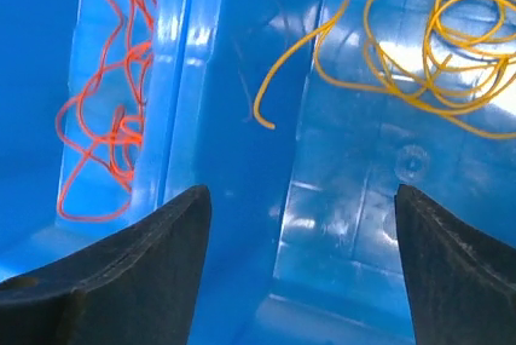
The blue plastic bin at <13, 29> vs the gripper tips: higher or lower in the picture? higher
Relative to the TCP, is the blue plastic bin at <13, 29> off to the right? no
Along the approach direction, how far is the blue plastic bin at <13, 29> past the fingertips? around 12.3 cm
